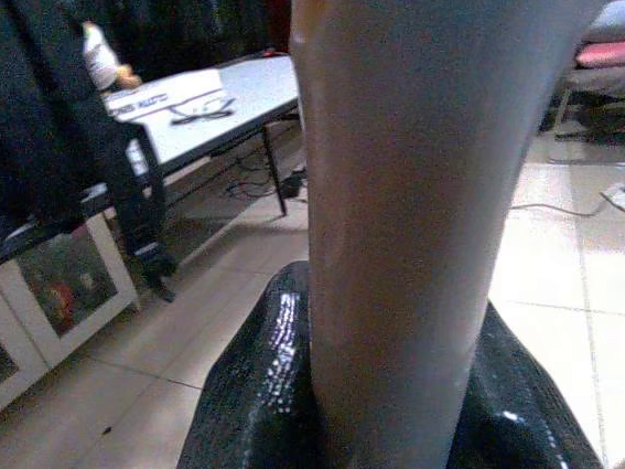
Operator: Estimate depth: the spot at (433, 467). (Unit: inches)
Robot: 2.4 inches
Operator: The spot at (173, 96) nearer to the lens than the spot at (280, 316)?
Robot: no
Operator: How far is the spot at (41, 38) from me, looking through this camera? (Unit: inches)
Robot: 18.7 inches
